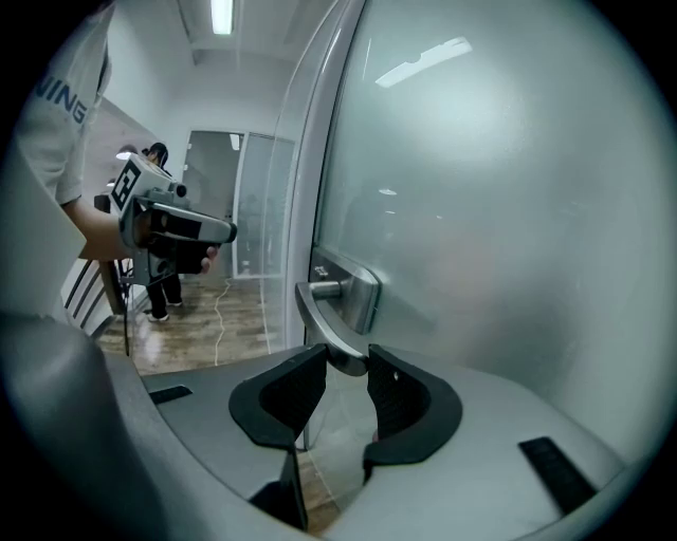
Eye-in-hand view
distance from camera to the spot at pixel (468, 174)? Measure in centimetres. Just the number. 8
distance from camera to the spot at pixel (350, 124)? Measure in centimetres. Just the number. 21
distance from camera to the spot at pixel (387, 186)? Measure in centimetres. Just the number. 15
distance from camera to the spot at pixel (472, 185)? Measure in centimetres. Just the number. 8
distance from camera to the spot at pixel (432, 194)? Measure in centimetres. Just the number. 11
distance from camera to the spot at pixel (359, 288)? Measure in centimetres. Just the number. 17
